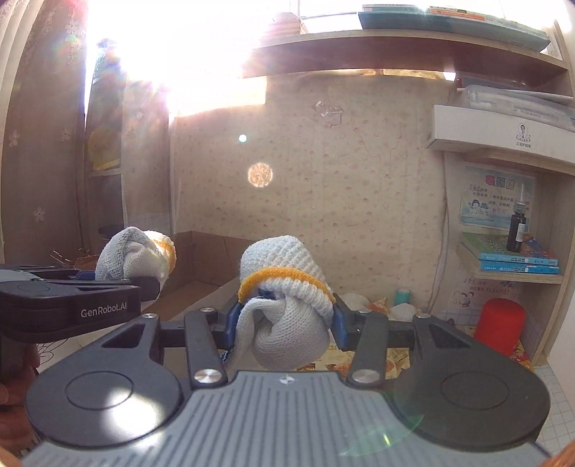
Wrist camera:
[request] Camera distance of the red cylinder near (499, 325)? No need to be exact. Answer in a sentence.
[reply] That's 27 cm.
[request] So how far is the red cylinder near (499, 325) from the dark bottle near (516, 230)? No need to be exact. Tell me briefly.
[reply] Roughly 13 cm in a straight line.
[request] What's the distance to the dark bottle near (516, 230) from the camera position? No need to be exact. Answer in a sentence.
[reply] I'd estimate 26 cm.
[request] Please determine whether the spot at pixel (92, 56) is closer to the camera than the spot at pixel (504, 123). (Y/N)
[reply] N.
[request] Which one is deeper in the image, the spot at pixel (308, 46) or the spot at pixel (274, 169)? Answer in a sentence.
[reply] The spot at pixel (274, 169), it's more distant.
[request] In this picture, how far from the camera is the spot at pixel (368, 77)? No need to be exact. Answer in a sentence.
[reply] I'd say 38 cm.
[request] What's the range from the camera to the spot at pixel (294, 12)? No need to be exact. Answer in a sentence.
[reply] The depth is 41 cm.
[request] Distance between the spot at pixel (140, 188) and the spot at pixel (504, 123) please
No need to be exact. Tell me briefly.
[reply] About 63 cm.
